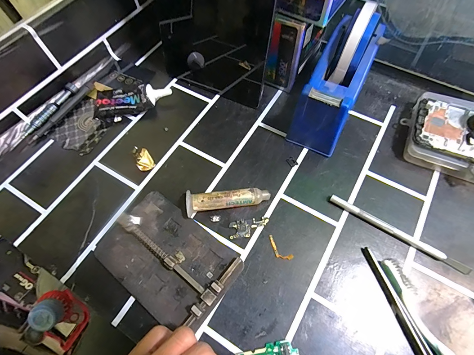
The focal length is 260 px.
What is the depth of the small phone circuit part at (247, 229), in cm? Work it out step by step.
Opposite edges: (228, 226), (268, 222)
Actual size across the line of sight ≈ 4.2 cm
Apparent size = sqrt((268 - 228)^2 + (226 - 222)^2) = 40 px
Distance from the camera = focal length * actual size / apparent size = 260 * 4.2 / 40 = 27.3 cm
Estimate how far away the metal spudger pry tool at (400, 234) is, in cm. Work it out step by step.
Opposite edges: (329, 197), (470, 272)
Actual size across the line of sight ≈ 16.2 cm
Apparent size = sqrt((470 - 329)^2 + (272 - 197)^2) = 160 px
Distance from the camera = focal length * actual size / apparent size = 260 * 16.2 / 160 = 26.3 cm
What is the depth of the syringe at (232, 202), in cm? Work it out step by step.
Opposite edges: (185, 201), (270, 197)
Actual size across the line of sight ≈ 9.1 cm
Apparent size = sqrt((270 - 185)^2 + (201 - 197)^2) = 85 px
Distance from the camera = focal length * actual size / apparent size = 260 * 9.1 / 85 = 27.8 cm
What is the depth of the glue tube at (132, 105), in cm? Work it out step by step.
Opposite edges: (94, 107), (172, 93)
Actual size across the line of sight ≈ 10.4 cm
Apparent size = sqrt((172 - 94)^2 + (107 - 93)^2) = 79 px
Distance from the camera = focal length * actual size / apparent size = 260 * 10.4 / 79 = 34.2 cm
